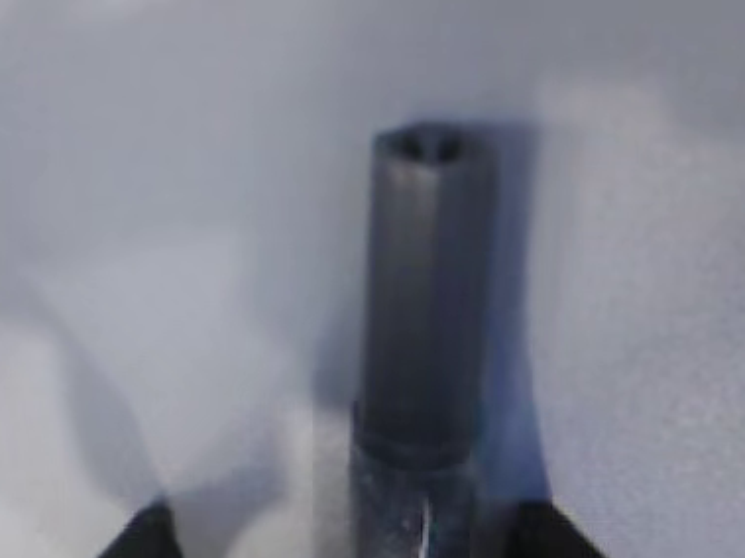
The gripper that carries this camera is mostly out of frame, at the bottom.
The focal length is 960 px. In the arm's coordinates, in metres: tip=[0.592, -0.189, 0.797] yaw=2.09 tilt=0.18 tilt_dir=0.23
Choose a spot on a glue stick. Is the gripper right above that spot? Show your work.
Glue stick: pixel (413, 549)
Where the gripper would land: (338, 534)
Offset right in the image ~ 0.008 m
Offset up in the image ~ 0.010 m
Image right, in the arm's axes = (cos(yaw), sin(yaw)) = (cos(2.09), sin(2.09)) = (-0.496, 0.868)
Image up, in the arm's axes = (-sin(yaw), cos(yaw)) = (-0.868, -0.496)
Move = offset right * image right + offset up * image up = 0.008 * (-0.496, 0.868) + 0.010 * (-0.868, -0.496) = (-0.013, 0.002) m
Target = tip + move = (0.592, -0.189) + (-0.013, 0.002) = (0.579, -0.187) m
Distance to move = sqrt((-0.013)**2 + 0.002**2) = 0.013 m
Lined up (within 0.02 m)? 0.013 < 0.02, so yes
